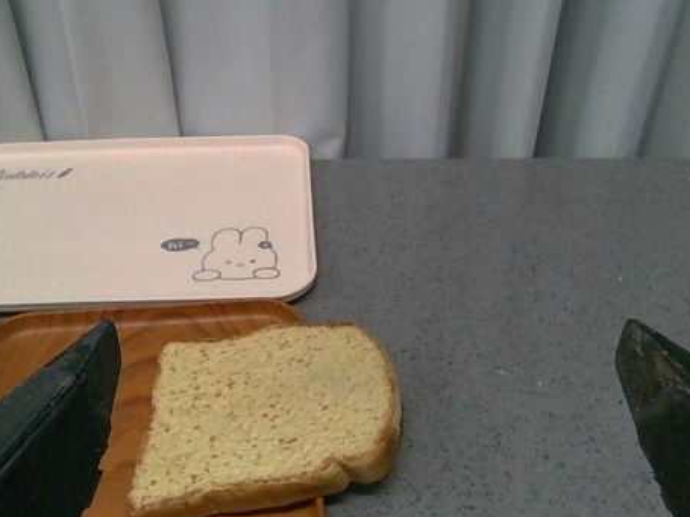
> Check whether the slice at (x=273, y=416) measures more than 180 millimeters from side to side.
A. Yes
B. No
B
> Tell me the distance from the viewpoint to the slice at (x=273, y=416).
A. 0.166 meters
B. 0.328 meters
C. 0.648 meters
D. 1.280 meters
B
